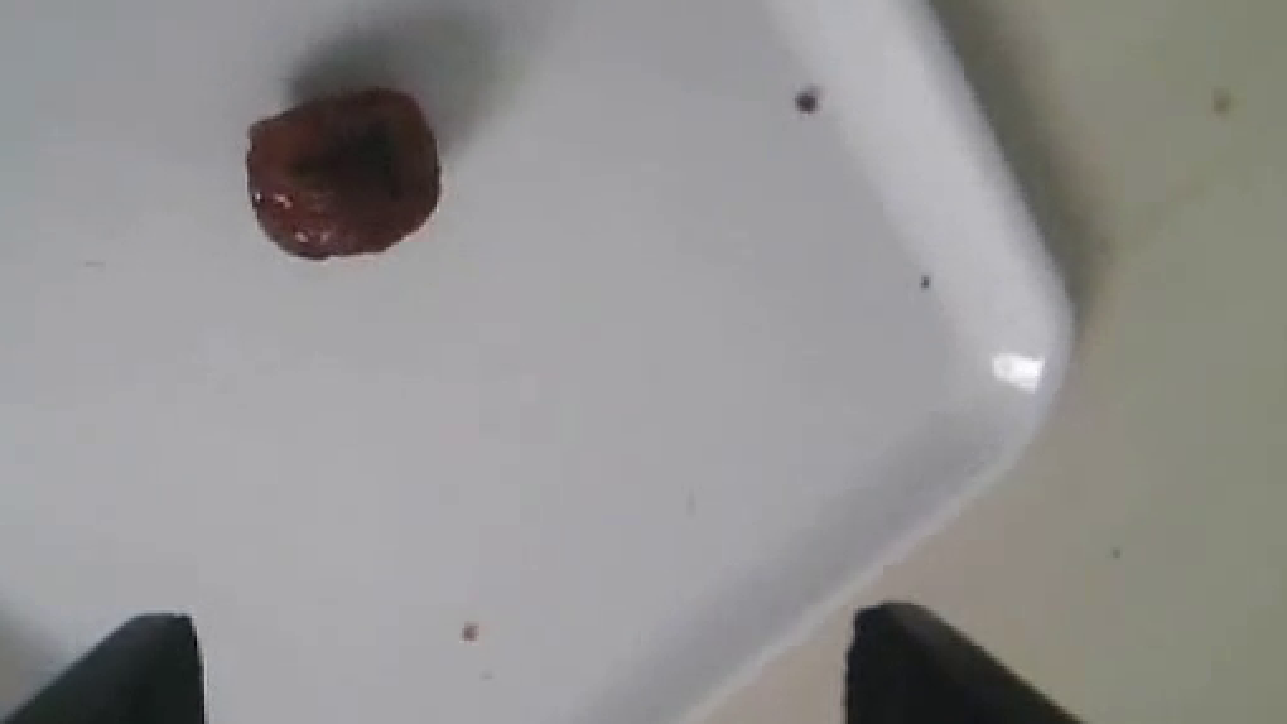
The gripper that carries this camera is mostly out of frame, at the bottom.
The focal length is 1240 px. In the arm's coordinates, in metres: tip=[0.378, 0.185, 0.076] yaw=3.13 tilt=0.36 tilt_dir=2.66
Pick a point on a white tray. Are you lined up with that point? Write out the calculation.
White tray: at (707, 339)
Going straight down, the gripper lands at: (337, 295)
Gap right in the image ≈ 0.066 m
Gap up in the image ≈ -0.018 m
Image right, in the arm's axes = (cos(yaw), sin(yaw)) = (cos(3.13), sin(3.13)) = (-1.000, 0.012)
Image up, in the arm's axes = (-sin(yaw), cos(yaw)) = (-0.012, -1.000)
Move = gap right · image right + gap up · image up = 0.066 · (-1.000, 0.012) + (-0.018) · (-0.012, -1.000) = (-0.066, 0.019) m
Target = tip + move = (0.378, 0.185) + (-0.066, 0.019) = (0.312, 0.204) m
Length of the move = √((-0.066)² + 0.019²) = 0.069 m
Lined up (within 0.02 m)? 0.069 ≥ 0.02, so no
